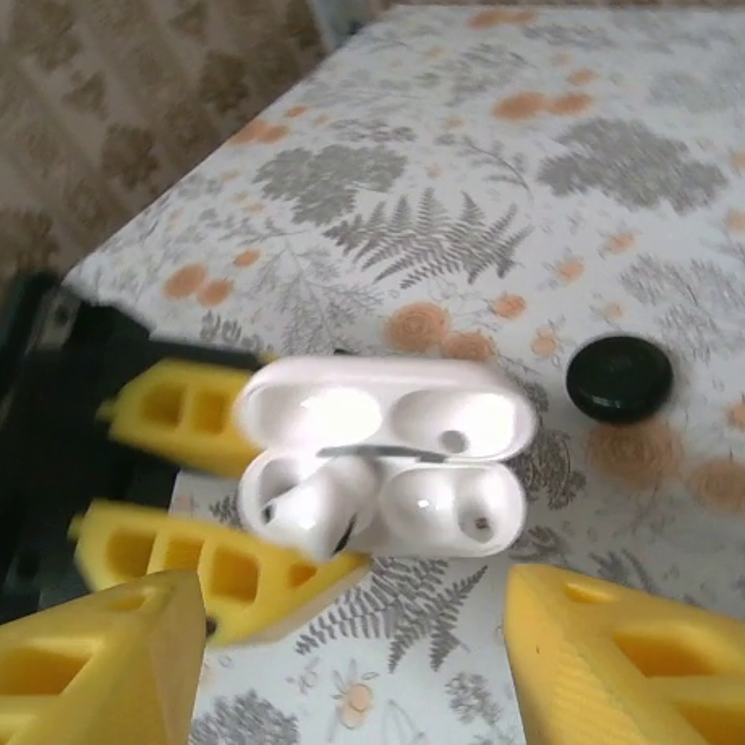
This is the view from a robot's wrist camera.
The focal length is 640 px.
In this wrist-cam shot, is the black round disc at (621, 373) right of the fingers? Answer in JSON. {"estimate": true}
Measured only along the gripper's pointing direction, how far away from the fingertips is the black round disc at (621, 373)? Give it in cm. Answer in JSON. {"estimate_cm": 19.8}
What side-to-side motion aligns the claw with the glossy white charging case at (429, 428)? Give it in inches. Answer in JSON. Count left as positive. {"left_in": -0.6}
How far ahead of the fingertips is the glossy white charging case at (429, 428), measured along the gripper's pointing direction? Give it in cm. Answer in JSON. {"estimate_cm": 4.2}
